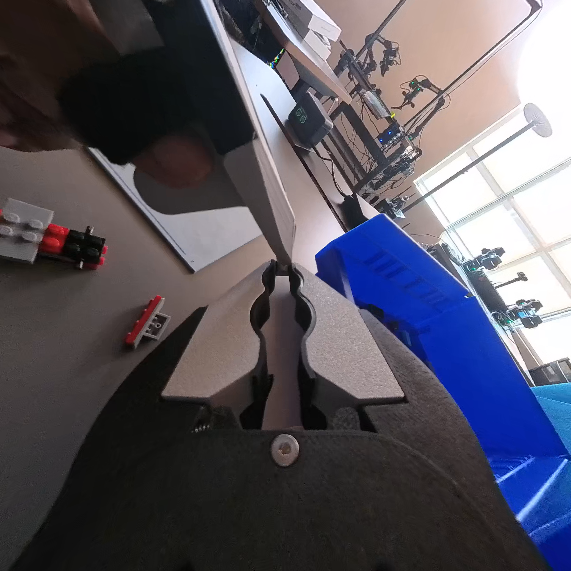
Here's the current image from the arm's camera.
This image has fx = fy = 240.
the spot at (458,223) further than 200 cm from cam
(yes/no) yes
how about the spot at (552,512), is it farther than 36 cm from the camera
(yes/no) no
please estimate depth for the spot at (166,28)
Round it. 6 cm
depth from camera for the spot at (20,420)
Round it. 10 cm
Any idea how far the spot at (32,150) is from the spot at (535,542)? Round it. 29 cm
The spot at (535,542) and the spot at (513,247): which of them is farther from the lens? the spot at (513,247)
